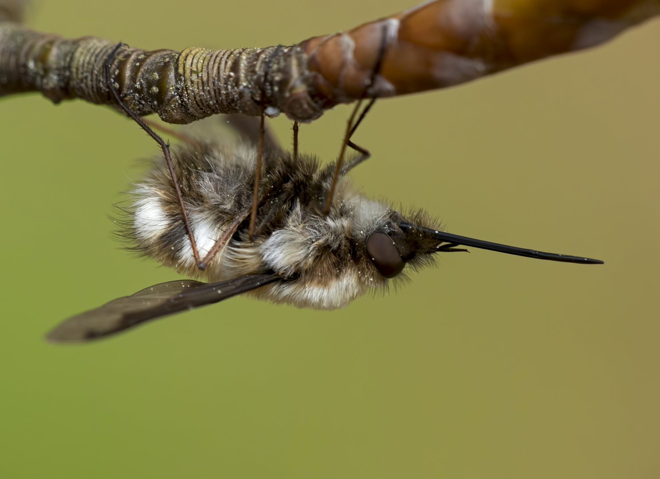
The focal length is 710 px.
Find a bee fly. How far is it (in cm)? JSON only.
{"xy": [269, 231], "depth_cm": 2.7}
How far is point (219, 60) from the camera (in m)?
0.023
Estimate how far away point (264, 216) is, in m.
0.027
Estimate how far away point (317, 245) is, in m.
0.026
